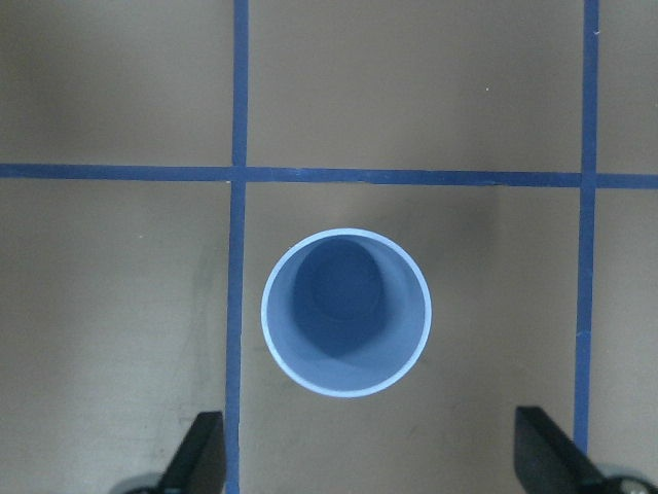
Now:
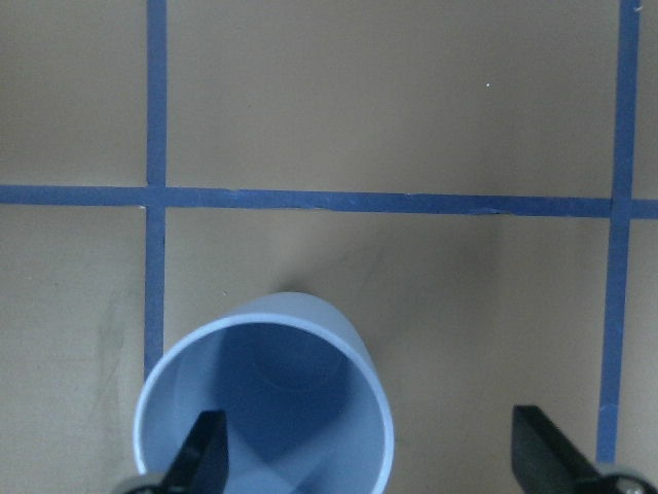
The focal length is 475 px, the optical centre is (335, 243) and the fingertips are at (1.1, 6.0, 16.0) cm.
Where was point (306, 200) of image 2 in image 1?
[352, 175]
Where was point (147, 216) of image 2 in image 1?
[232, 189]
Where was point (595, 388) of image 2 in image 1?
[573, 318]
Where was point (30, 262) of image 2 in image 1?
[140, 225]
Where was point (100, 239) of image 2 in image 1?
[195, 206]
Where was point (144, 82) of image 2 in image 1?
[231, 85]
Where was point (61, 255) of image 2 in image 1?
[164, 219]
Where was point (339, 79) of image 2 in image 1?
[377, 81]
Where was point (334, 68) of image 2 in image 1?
[373, 72]
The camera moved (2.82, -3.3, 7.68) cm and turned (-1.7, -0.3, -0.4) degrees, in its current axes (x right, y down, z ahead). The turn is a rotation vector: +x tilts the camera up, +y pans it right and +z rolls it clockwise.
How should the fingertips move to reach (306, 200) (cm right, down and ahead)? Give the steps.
In image 1: (352, 175)
Lens distortion: small
Without the rotation = (352, 175) rotated by (1.7, 0.3, 0.4) degrees = (355, 161)
Parallax in x = 355 - 306 = 49 px
Pixels from centre = 355 - 335 = 20 px
Depth = (focal length × move right - pixels from centre × move ahead) / parallax = (475 × 2.82 - 20 × 7.68) / 49 = (1339.5 - 153.6) / 49 = 1185.9 / 49 = 24.2 cm
Right of the camera = (x - centre x) × depth / focal length = (306 - 335) × 24.2 / 475 = -1.5 cm
Down from the camera = (y - centre y) × depth / focal length = (200 - 243) × 24.2 / 475 = -2.2 cm
From the fingertips = (right, down, depth) - fingertips = (-1.5, -2.2, 24.2) - (1.1, 6.0, 16.0) = (-2.6, -8.2, 8.2) cm
Between the fingers? no
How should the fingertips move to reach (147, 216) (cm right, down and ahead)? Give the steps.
In image 1: (232, 189)
Lens distortion: small
Without the rotation = (232, 189) rotated by (1.7, 0.3, 0.4) degrees = (235, 174)
Parallax in x = 235 - 147 = 88 px
Pixels from centre = 235 - 335 = -100 px
Depth = (focal length × move right - pixels from centre × move ahead) / parallax = (475 × 2.82 - (-100) × 7.68) / 88 = (1339.5 - (-768)) / 88 = 2107.5 / 88 = 23.9 cm
Right of the camera = (x - centre x) × depth / focal length = (147 - 335) × 23.9 / 475 = -9.5 cm
Down from the camera = (y - centre y) × depth / focal length = (216 - 243) × 23.9 / 475 = -1.4 cm
From the fingertips = (right, down, depth) - fingertips = (-9.5, -1.4, 23.9) - (1.1, 6.0, 16.0) = (-10.6, -7.4, 7.9) cm
Between the fingers? no
